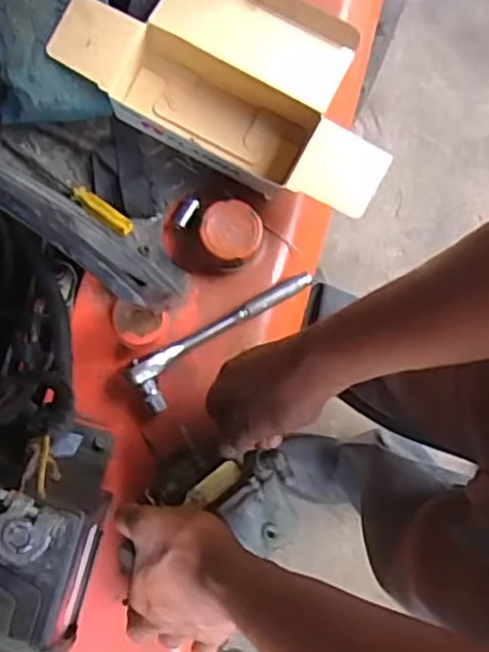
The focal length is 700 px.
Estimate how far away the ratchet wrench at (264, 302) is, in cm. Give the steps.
Opposite edges: (145, 407), (307, 272)
Real span parallel to the image plane ≈ 19.2 cm
Span in the image = sqrt((307 - 145)^2 + (407 - 272)^2) = 211 px
Depth = focal length * real span / span in the image = 700 * 19.2 / 211 = 63.7 cm
